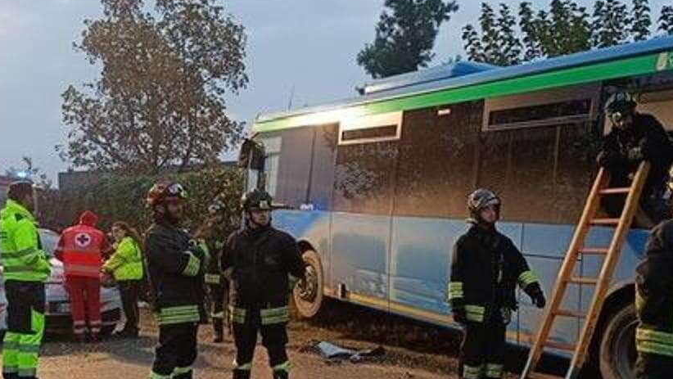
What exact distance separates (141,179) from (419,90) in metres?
12.9

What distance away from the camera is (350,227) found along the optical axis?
10999 mm

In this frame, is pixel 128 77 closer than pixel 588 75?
No

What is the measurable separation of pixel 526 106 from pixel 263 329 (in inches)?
126

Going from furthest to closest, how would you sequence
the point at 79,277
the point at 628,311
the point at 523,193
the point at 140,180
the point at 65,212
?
the point at 65,212
the point at 140,180
the point at 79,277
the point at 523,193
the point at 628,311

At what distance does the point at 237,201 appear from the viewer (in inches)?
615

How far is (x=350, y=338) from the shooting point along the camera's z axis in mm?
10924

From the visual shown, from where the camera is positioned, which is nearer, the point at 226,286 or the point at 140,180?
the point at 226,286

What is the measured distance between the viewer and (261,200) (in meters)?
6.95

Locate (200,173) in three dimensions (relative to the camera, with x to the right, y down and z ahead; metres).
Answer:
(-2.71, -0.31, 17.85)

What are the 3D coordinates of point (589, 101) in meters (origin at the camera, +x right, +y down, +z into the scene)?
(2.15, -0.75, 7.34)

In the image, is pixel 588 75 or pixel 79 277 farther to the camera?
pixel 79 277

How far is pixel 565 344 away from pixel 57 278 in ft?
21.5

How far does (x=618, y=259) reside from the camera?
262 inches

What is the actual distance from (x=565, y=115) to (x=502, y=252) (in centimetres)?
145

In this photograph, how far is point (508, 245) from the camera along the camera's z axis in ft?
23.1

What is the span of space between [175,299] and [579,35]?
12.1 m

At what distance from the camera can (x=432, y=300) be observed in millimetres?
9192

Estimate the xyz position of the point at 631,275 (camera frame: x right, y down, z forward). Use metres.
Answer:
(2.27, 0.66, 6.60)

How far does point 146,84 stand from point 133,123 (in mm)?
1247

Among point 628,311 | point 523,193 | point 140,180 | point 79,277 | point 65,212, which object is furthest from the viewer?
point 65,212

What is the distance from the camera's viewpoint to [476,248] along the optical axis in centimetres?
697

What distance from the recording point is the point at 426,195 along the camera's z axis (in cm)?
942
